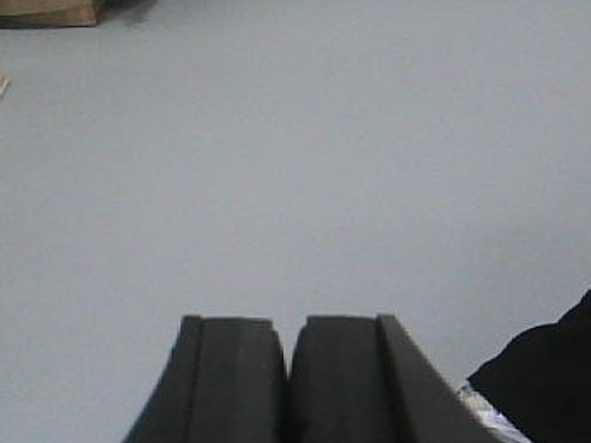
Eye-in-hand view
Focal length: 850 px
[request] By what amount is pixel column 401, row 33 deeper than pixel column 97, row 345?
[reply] 0.9m
[request] Depth reading at pixel column 270, row 273?
[reply] 1.5m
[request] From the camera, how far is pixel column 590, row 325?
[reply] 1.1m
[request] I need the depth offset of pixel column 76, row 16 relative to pixel column 473, row 292, please.
[reply] 0.7m
[request] distance camera pixel column 280, row 332
[reply] 1.3m
